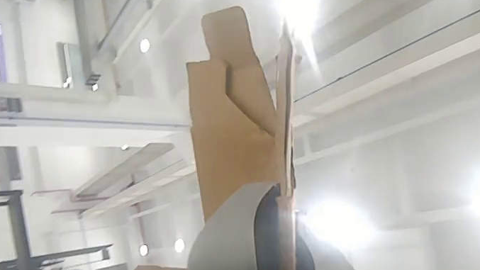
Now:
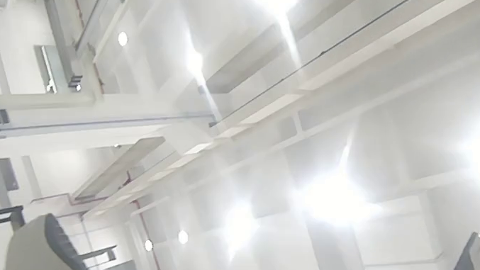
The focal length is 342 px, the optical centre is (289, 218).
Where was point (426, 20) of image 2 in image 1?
[443, 58]
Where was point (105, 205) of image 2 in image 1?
[106, 205]
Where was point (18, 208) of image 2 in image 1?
[17, 192]
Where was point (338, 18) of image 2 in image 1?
[357, 48]
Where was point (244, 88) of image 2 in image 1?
hidden
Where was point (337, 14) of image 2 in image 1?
[357, 44]
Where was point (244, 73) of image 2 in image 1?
hidden
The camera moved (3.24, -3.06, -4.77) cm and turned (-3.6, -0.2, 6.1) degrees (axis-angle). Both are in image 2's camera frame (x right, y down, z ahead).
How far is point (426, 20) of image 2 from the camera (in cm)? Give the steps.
Same point in image 1: (443, 58)
Lens distortion: small
With the camera's turn undone = (443, 58) rotated by (3.6, 0.2, -6.1) degrees = (430, 14)
Parallax in y = 14 - 20 = -6 px, too small to triangulate
Depth by eye ≈ 469.1 cm
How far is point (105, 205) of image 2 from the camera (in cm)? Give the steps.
Same point in image 1: (106, 205)
Lens distortion: small
With the camera's turn undone = (106, 205) rotated by (3.6, 0.2, -6.1) degrees = (106, 203)
Parallax in y = 203 - 205 = -2 px, too small to triangulate
Depth by eye ≈ 782.1 cm
